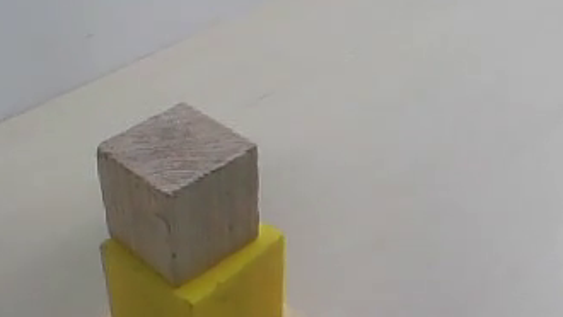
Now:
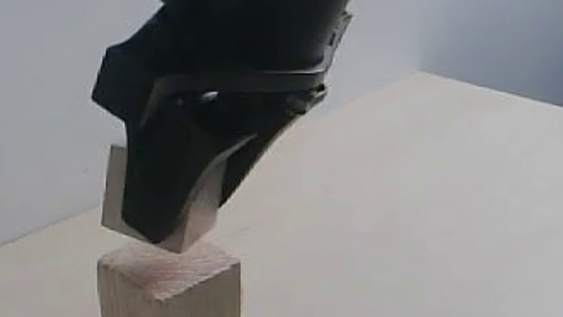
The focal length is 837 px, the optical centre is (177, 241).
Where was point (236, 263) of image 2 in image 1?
[251, 147]
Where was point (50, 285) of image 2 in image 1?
[55, 163]
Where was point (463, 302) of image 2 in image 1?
[496, 172]
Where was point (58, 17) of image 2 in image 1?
out of view
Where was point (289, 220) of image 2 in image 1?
[309, 86]
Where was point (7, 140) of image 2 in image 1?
[2, 4]
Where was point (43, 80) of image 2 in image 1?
out of view
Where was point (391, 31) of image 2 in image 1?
out of view
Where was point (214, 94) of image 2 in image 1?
moved
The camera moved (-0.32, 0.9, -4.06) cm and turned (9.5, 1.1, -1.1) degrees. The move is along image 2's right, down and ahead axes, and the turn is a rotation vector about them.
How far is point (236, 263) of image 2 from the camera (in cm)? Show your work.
Match in image 1: (251, 147)
Lens distortion: small
Corrected for the turn = (251, 147) rotated by (-9.5, -1.1, 1.1) degrees = (235, 288)
Parallax in y = 288 - 263 = 25 px
Pixels from centre = 288 - 241 = 47 px
Depth = (focal length * move down - pixels from centre * move ahead) / parallax = (837 * 0.9 - 47 * (-4.06)) / 25 = (753.3 - (-190.82)) / 25 = 944.12 / 25 = 37.8 cm
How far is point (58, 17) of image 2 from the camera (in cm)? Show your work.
Match in image 1: out of view, so can't triangulate
Depth ≈ 74.4 cm
